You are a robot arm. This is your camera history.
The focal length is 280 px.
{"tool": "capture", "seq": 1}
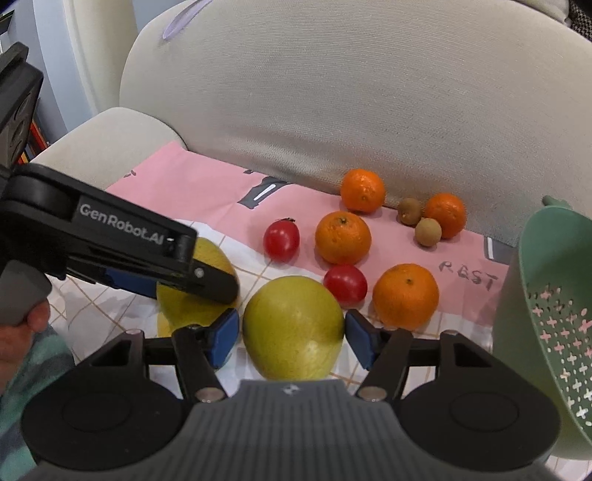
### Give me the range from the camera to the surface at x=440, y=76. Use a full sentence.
The picture puts the surface at x=440, y=76 at a depth of 19.6 centimeters.

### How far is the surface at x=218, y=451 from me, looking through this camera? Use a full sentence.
The distance from the camera to the surface at x=218, y=451 is 3.8 centimeters.

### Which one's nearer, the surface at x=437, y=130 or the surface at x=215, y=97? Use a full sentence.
Of the surface at x=437, y=130 and the surface at x=215, y=97, the camera is closer to the surface at x=437, y=130.

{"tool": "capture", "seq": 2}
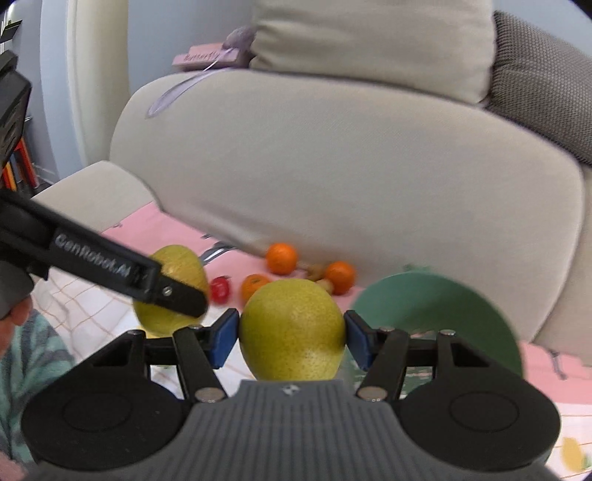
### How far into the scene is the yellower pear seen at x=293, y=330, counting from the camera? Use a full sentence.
The z-distance from the camera to the yellower pear seen at x=293, y=330 is 11.0 centimeters.

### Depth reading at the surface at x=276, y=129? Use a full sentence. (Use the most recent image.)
The distance from the camera to the surface at x=276, y=129 is 37.1 centimeters.

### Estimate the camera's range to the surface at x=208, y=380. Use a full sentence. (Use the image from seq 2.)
By my estimate, the surface at x=208, y=380 is 6.1 centimeters from the camera.

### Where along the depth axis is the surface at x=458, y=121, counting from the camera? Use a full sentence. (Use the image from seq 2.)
In camera coordinates, the surface at x=458, y=121 has a depth of 28.7 centimeters.

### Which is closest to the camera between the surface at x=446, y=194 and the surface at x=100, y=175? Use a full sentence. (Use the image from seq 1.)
Of the two, the surface at x=446, y=194 and the surface at x=100, y=175, the one nearest the camera is the surface at x=446, y=194.

